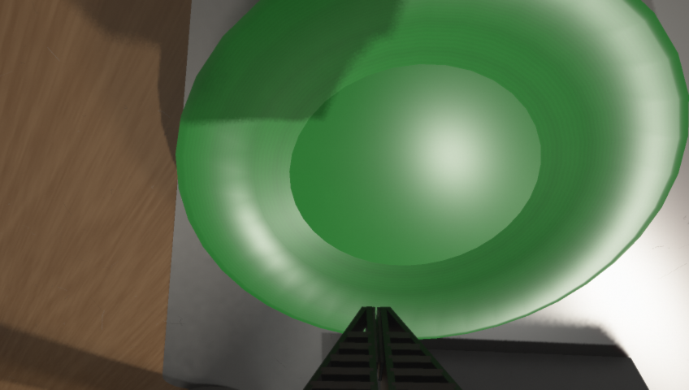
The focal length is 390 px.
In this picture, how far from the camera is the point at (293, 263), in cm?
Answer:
20.9
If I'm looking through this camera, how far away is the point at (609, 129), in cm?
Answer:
15.1
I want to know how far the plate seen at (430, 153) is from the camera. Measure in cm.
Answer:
17.2
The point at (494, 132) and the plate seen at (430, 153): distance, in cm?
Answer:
2.8
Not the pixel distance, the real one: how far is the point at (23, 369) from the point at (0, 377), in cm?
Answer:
3.3
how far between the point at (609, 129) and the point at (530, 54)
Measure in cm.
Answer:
4.6
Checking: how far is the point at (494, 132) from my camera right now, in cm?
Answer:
16.4
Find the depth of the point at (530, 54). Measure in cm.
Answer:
13.8
